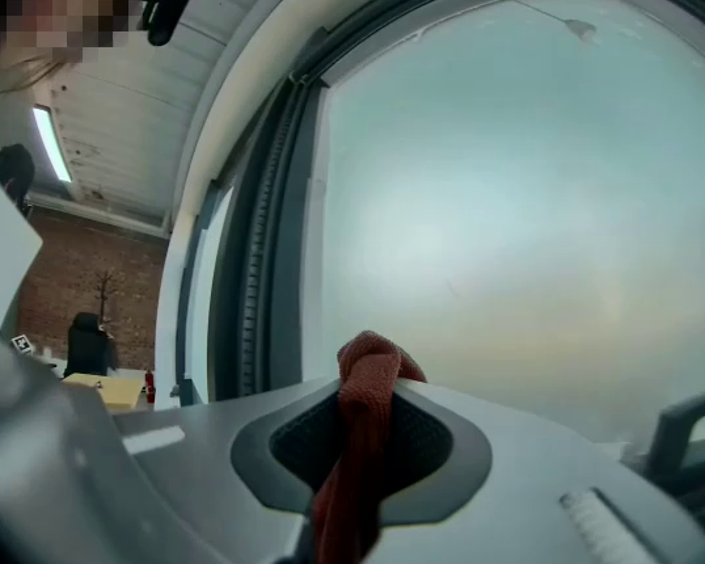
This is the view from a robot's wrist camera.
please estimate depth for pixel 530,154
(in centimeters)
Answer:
11.8 centimeters or so.
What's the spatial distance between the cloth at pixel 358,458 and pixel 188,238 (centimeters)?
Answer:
They're about 329.3 centimeters apart.
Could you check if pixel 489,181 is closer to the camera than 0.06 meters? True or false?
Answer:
False.
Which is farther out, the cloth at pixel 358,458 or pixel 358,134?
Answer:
That would be pixel 358,134.
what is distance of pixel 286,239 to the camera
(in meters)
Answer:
Close to 0.299 meters.
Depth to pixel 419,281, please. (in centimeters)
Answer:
Roughly 18.0 centimeters.
